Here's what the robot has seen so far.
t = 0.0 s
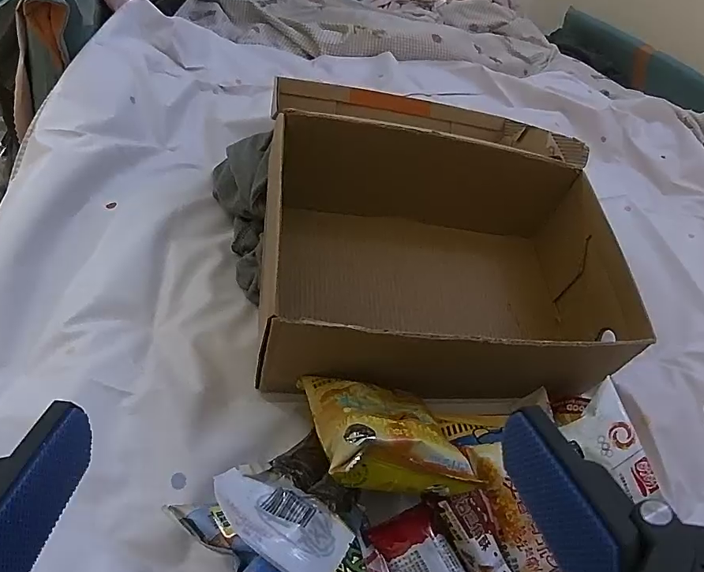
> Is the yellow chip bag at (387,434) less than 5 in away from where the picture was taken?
No
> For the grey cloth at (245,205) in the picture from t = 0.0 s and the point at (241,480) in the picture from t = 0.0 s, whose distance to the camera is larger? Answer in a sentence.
That would be the grey cloth at (245,205) in the picture from t = 0.0 s.
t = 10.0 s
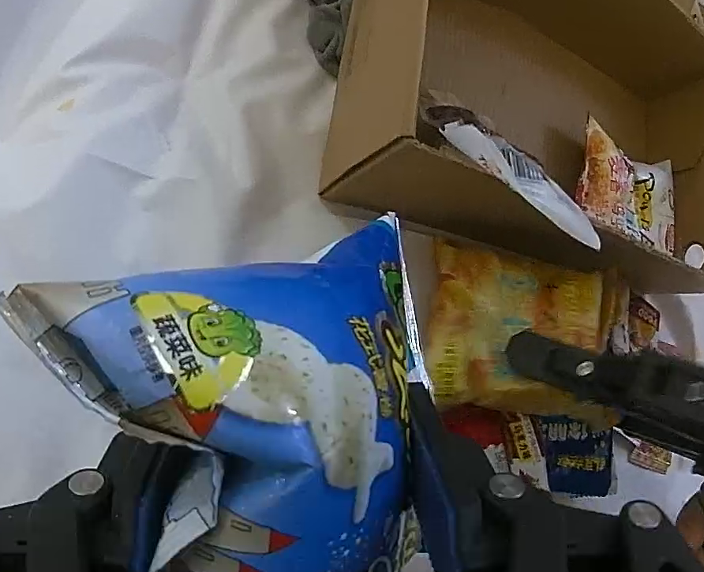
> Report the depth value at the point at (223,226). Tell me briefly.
8 in from the camera.
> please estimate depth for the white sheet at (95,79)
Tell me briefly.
Approximately 8 in.
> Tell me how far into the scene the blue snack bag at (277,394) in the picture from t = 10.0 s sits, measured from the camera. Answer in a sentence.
It's roughly 3 in from the lens.
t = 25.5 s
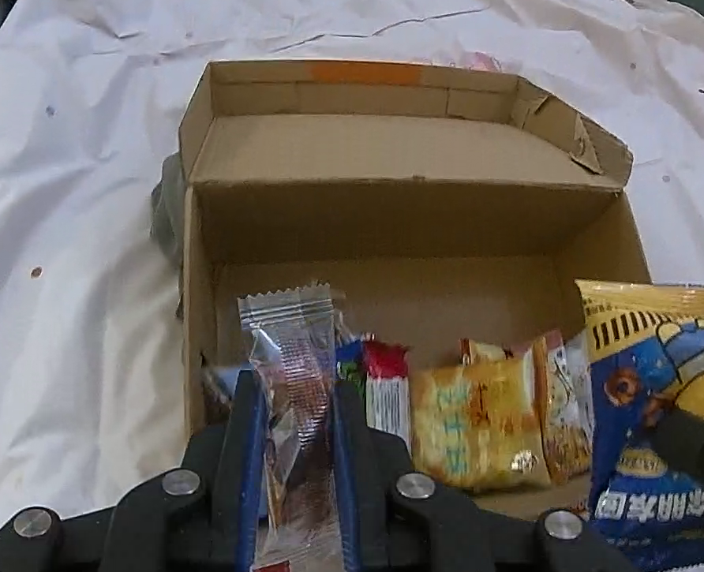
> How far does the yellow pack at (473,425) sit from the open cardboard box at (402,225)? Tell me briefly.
5 in
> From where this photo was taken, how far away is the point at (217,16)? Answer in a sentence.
The point at (217,16) sits about 24 in away.
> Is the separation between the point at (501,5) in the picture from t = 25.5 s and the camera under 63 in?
Yes
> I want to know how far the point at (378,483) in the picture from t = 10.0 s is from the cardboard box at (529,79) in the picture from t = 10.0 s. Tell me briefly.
Just about 12 in.
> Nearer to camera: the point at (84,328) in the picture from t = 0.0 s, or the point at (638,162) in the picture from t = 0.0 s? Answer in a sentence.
The point at (84,328) in the picture from t = 0.0 s is nearer the lens.
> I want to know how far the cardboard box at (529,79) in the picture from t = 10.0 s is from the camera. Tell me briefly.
Approximately 12 in.
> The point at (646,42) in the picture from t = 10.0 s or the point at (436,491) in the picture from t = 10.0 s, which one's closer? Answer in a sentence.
It looks like the point at (436,491) in the picture from t = 10.0 s is nearer.
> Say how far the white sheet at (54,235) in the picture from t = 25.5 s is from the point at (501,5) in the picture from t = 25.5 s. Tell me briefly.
Close to 29 in.
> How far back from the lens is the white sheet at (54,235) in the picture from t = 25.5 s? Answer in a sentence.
The depth is 14 in.
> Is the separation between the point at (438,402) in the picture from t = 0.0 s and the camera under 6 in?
No
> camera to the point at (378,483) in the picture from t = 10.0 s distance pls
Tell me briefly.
Maybe 3 in.
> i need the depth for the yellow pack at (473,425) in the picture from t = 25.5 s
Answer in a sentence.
It's about 11 in away.
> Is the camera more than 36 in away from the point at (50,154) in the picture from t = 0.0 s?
No
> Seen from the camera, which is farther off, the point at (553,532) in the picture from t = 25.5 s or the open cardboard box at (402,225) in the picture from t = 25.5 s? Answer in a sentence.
The open cardboard box at (402,225) in the picture from t = 25.5 s lies farther out.
